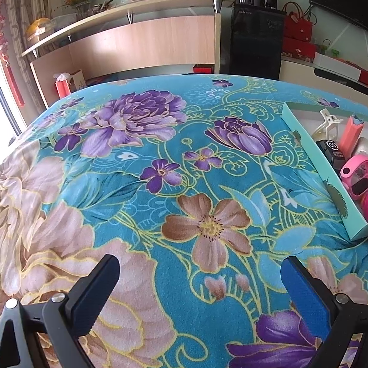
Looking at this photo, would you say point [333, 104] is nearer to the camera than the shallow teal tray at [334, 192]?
No.

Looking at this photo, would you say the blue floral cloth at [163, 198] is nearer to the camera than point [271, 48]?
Yes.

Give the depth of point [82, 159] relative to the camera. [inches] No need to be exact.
10

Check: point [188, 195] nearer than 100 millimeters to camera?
No.

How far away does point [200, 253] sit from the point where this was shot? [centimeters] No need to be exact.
14

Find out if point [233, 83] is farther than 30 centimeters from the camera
Yes.

